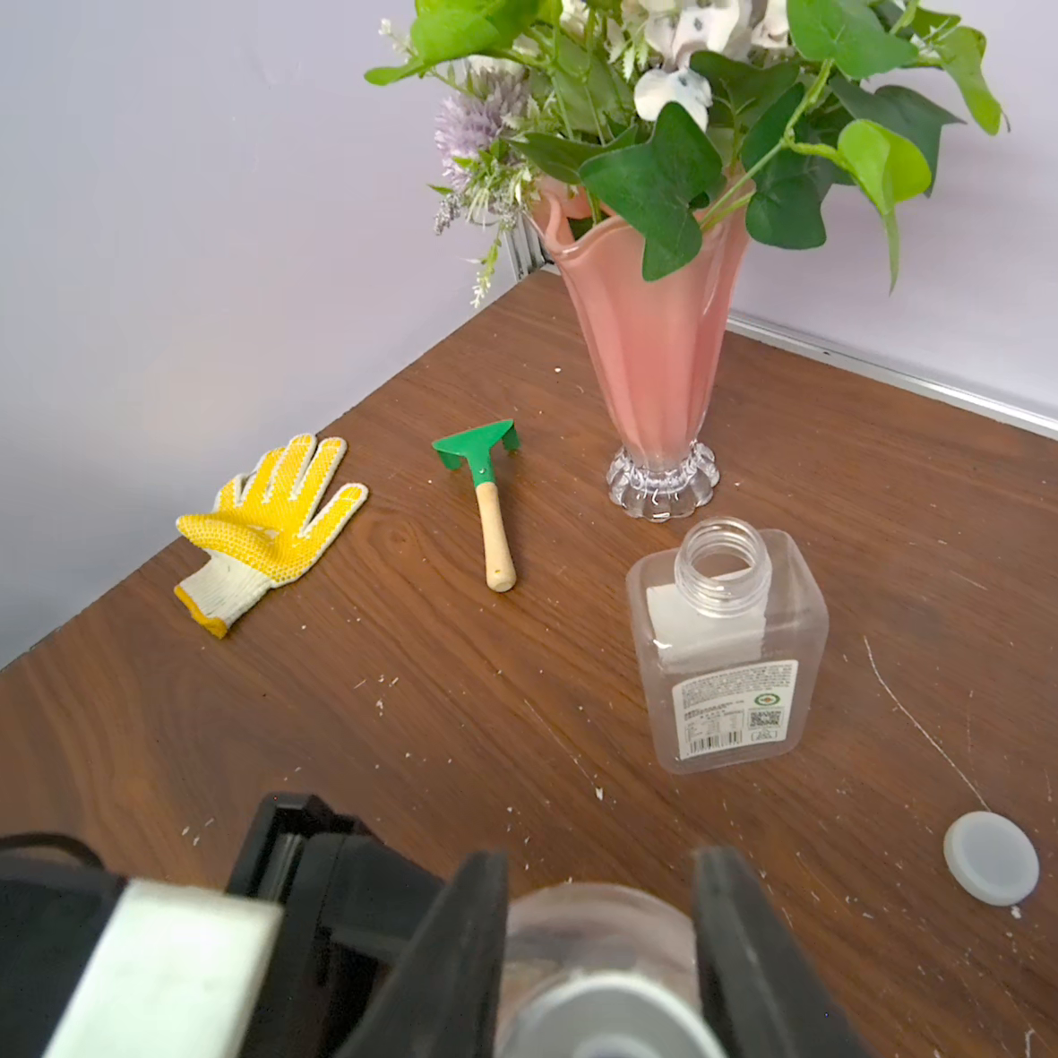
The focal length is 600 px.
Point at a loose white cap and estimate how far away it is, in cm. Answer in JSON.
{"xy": [991, 857], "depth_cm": 31.6}
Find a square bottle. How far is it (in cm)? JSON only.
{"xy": [726, 670], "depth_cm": 28.1}
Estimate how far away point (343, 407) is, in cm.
70.8
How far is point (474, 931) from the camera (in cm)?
7.3
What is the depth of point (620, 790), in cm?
36.7
